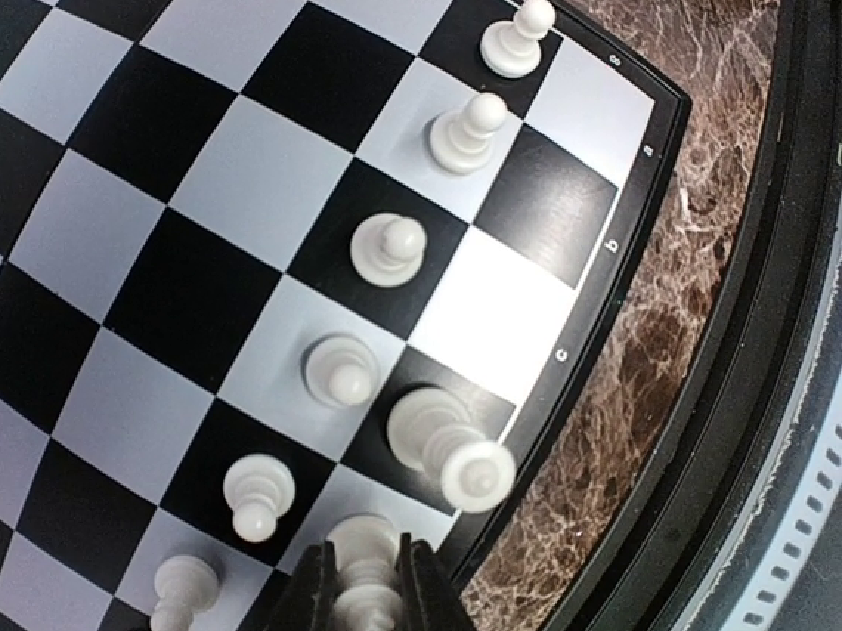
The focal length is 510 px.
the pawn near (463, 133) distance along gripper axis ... 1.9 inches
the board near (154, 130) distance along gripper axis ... 2.1 inches
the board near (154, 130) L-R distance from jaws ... 2.0 inches left
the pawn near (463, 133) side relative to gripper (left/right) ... right
